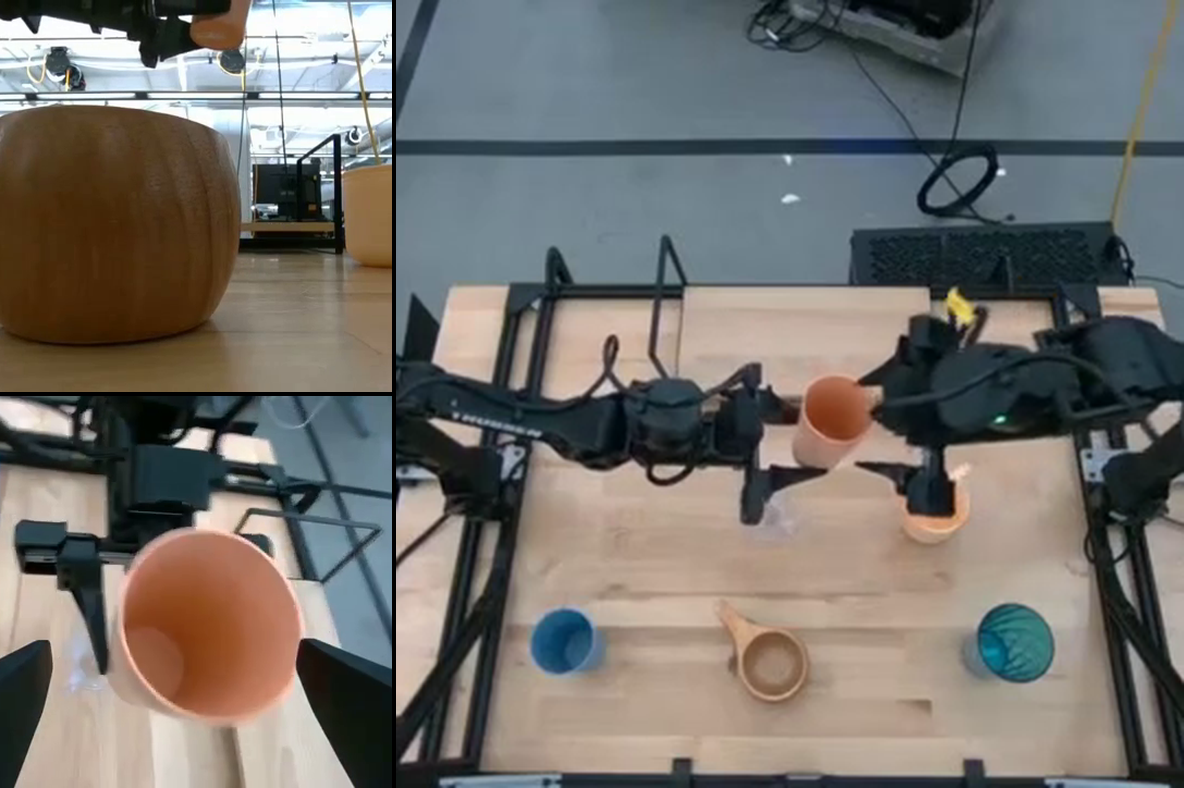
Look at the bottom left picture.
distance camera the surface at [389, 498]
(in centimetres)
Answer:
approximately 253.2 cm
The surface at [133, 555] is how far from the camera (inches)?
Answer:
approximately 10.0 in
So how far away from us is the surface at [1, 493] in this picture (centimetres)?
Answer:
approximately 54.8 cm
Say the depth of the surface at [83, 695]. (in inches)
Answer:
approximately 17.6 in
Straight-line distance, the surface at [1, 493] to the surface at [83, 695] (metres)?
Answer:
approximately 0.368 m
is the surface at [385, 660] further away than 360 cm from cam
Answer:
no
